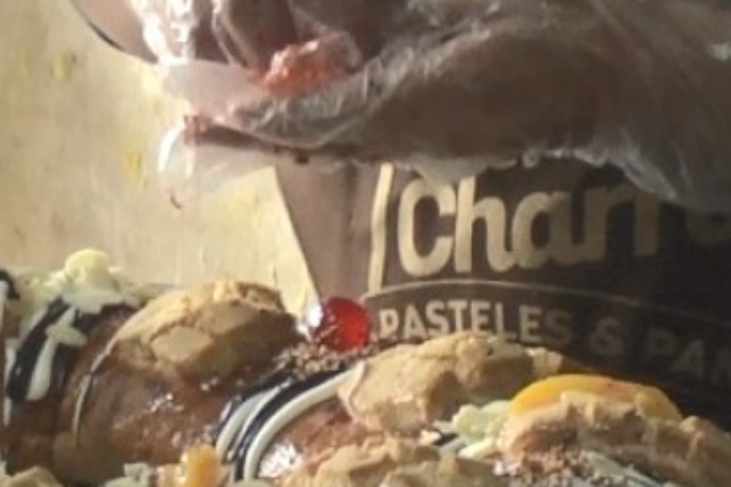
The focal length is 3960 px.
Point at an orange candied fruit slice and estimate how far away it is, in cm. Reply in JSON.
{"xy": [593, 390], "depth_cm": 143.8}
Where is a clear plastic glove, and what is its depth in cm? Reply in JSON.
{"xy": [553, 80], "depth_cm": 155.9}
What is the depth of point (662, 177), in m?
1.578
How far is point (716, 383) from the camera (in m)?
1.617
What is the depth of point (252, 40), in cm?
159.8
